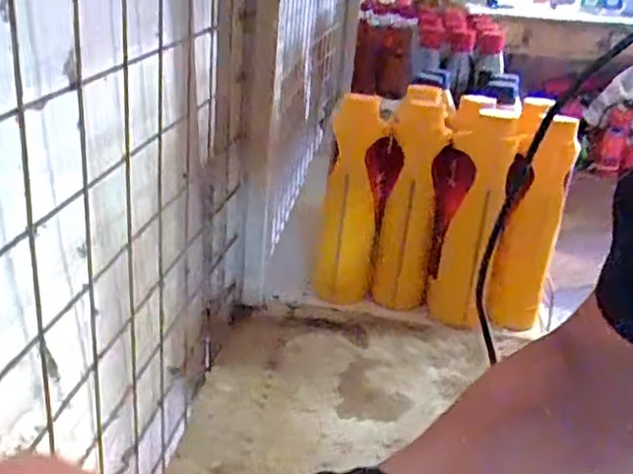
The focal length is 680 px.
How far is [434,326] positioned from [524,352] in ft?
1.30

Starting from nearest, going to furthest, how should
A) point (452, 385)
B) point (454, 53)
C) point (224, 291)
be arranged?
1. point (452, 385)
2. point (224, 291)
3. point (454, 53)

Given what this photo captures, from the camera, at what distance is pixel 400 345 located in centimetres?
73.2

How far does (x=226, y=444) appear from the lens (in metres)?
0.57

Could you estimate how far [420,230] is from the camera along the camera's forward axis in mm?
781

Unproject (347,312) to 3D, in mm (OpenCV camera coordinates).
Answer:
(35, 87, 787)

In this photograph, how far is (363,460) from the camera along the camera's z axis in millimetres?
579

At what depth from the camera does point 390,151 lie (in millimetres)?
738

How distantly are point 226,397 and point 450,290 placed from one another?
30.6 cm

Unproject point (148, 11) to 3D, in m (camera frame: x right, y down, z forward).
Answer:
(-0.133, -0.179, 0.528)

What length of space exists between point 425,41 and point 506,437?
1.02m

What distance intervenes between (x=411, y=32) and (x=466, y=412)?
1655 millimetres

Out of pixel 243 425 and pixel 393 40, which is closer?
pixel 243 425

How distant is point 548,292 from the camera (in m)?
0.78

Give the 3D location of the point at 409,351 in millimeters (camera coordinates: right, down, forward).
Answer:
(97, 121, 721)

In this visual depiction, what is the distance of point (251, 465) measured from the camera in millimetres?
553

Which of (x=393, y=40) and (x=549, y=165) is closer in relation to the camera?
(x=549, y=165)

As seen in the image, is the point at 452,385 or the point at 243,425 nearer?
the point at 243,425

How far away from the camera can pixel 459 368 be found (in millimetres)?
716

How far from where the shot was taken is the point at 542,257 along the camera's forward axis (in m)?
0.77

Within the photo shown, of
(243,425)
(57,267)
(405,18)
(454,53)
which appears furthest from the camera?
(405,18)

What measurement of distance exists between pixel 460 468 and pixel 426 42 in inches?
40.78

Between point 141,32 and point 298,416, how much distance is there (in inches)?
14.22
